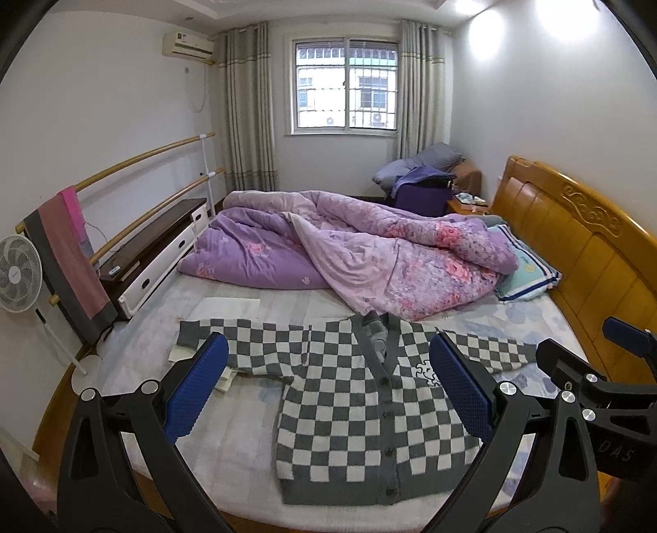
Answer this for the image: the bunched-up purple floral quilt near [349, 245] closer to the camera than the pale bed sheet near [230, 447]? no
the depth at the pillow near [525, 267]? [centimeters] approx. 98.0 centimeters
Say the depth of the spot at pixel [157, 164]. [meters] approx. 1.998 meters
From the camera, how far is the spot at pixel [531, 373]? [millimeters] approx. 619 millimeters
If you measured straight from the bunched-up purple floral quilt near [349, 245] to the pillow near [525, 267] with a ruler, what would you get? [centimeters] approx. 89.7 centimeters
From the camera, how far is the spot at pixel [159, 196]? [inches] approx. 83.7 inches
